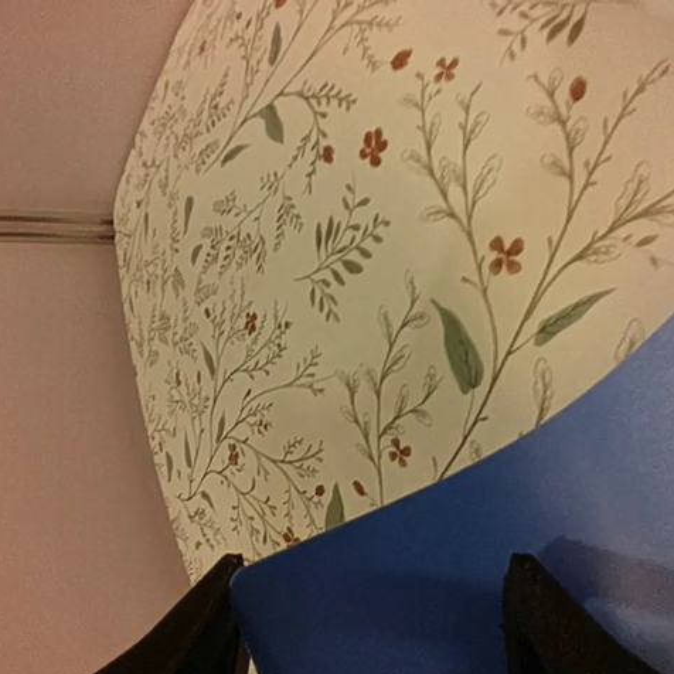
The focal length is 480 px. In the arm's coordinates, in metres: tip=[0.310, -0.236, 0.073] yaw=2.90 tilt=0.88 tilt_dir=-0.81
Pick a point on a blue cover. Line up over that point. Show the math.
Blue cover: pixel (671, 496)
Spot straight below the gripper: (537, 497)
Error right in the picture ≈ 0.045 m
Error up in the picture ≈ 0.012 m
Picture right, in the arm's axes = (cos(yaw), sin(yaw)) = (cos(2.90), sin(2.90)) = (-0.971, 0.239)
Picture up, in the arm's axes = (-sin(yaw), cos(yaw)) = (-0.239, -0.971)
Move = error right * picture right + error up * picture up = 0.045 * (-0.971, 0.239) + 0.012 * (-0.239, -0.971) = (-0.047, -0.001) m
New position = tip + move = (0.310, -0.236) + (-0.047, -0.001) = (0.263, -0.237) m
Length of the move = sqrt((-0.047)^2 + (-0.001)^2) = 0.047 m
Lined up before moving (within 0.02 m)? 0.047 >= 0.02, so no
